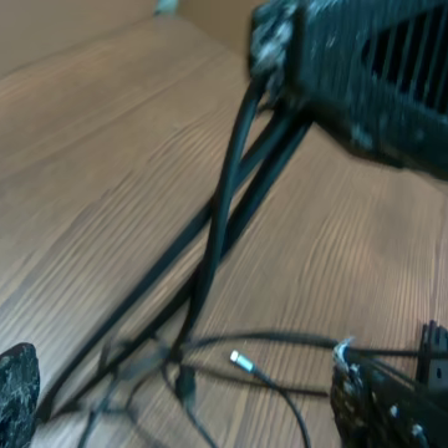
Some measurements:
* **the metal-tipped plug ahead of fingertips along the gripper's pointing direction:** 11.1 inches.
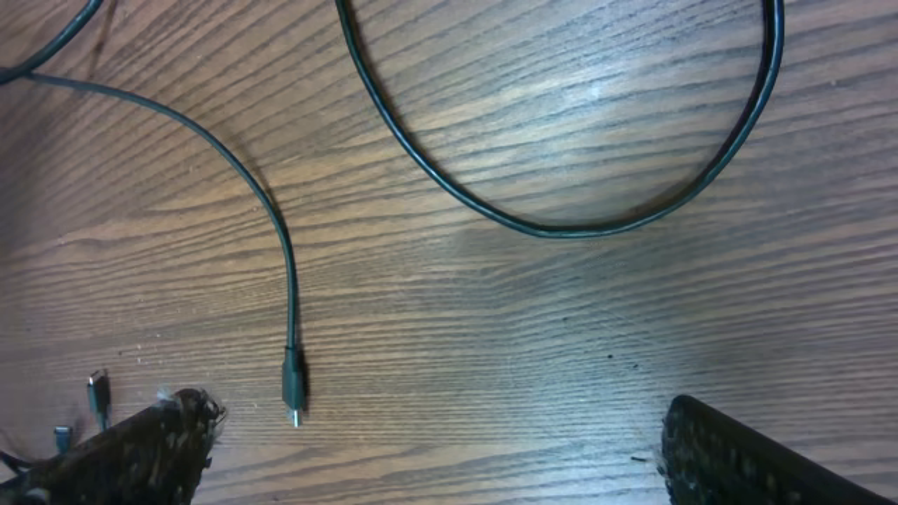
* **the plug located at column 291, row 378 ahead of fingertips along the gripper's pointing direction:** 5.1 inches.
